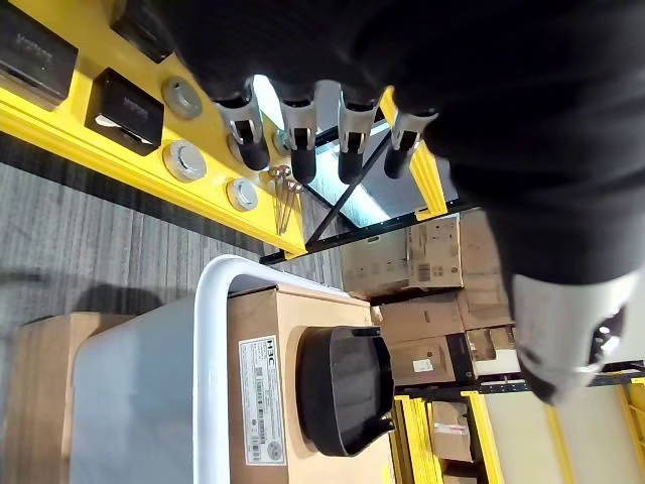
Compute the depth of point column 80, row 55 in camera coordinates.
48.3 centimeters
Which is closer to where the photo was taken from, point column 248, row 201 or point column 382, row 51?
Point column 382, row 51
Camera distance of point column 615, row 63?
5.1 centimeters
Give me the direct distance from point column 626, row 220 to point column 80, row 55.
69.0 centimeters
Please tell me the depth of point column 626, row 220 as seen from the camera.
6.4 centimeters
